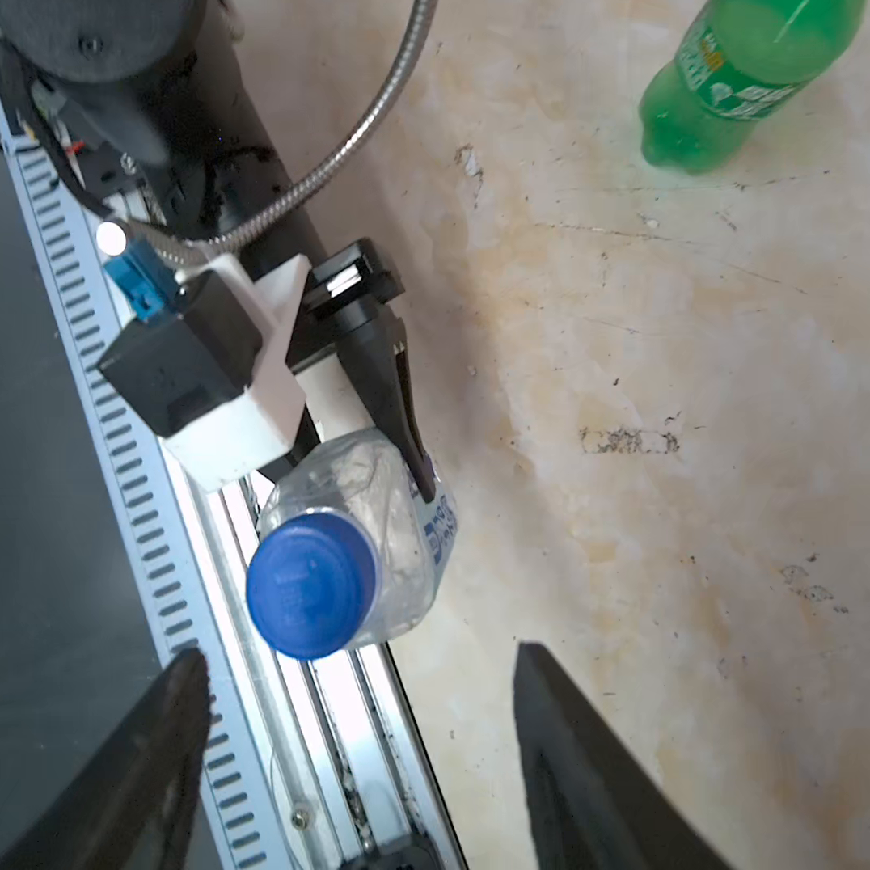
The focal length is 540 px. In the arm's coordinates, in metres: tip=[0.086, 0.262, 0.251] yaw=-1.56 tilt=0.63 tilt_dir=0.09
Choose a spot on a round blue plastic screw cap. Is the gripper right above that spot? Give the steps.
Round blue plastic screw cap: pixel (310, 584)
Going straight down, the gripper lands at: (376, 620)
Gap right in the image ~ -0.016 m
Gap up in the image ~ 0.009 m
Image right, in the arm's axes = (cos(yaw), sin(yaw)) = (cos(-1.56), sin(-1.56)) = (0.011, -1.000)
Image up, in the arm's axes = (-sin(yaw), cos(yaw)) = (1.000, 0.011)
Move = gap right * image right + gap up * image up = -0.016 * (0.011, -1.000) + 0.009 * (1.000, 0.011) = (0.009, 0.016) m
Target = tip + move = (0.086, 0.262) + (0.009, 0.016) = (0.095, 0.278) m
Distance to move = sqrt(0.009**2 + 0.016**2) = 0.018 m
Lined up (within 0.02 m)? 0.018 < 0.02, so yes
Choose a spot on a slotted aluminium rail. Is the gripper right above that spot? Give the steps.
Slotted aluminium rail: pixel (120, 439)
Going straight down, the gripper lands at: (376, 620)
Gap right in the image ~ -0.174 m
Gap up in the image ~ 0.056 m
Image right, in the arm's axes = (cos(yaw), sin(yaw)) = (cos(-1.56), sin(-1.56)) = (0.011, -1.000)
Image up, in the arm's axes = (-sin(yaw), cos(yaw)) = (1.000, 0.011)
Move = gap right * image right + gap up * image up = -0.174 * (0.011, -1.000) + 0.056 * (1.000, 0.011) = (0.054, 0.175) m
Target = tip + move = (0.086, 0.262) + (0.054, 0.175) = (0.140, 0.437) m
Distance to move = sqrt(0.054**2 + 0.175**2) = 0.183 m
Lined up (within 0.02 m)? 0.183 >= 0.02, so no
